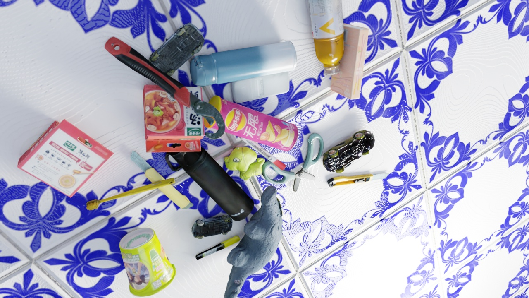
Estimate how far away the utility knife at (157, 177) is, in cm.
84.9
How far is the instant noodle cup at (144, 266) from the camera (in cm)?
86.8
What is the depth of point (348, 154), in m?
0.988
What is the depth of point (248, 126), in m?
0.811
